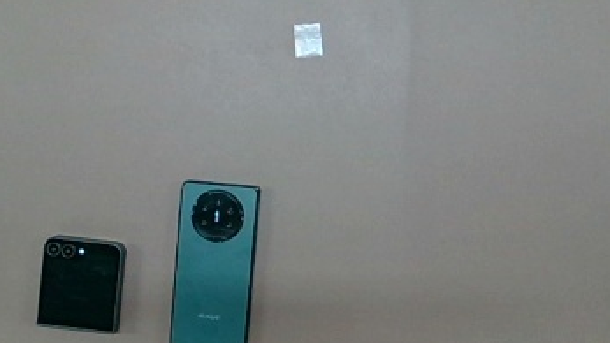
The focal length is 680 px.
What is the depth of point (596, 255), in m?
0.62
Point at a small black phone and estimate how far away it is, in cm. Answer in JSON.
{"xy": [83, 270], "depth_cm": 61.7}
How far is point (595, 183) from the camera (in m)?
0.62
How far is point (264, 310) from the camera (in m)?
0.63
